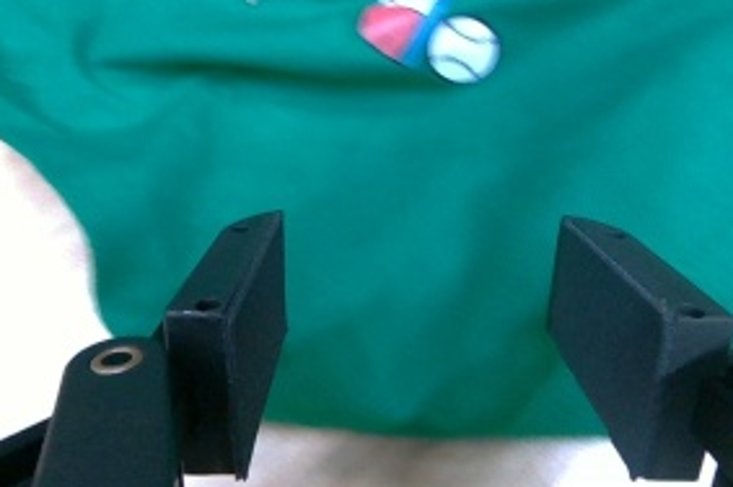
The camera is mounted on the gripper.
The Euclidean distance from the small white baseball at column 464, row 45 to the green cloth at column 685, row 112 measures 5.7cm.
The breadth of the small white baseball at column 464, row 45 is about 1.9cm.
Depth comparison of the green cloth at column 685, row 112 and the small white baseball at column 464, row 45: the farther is the small white baseball.
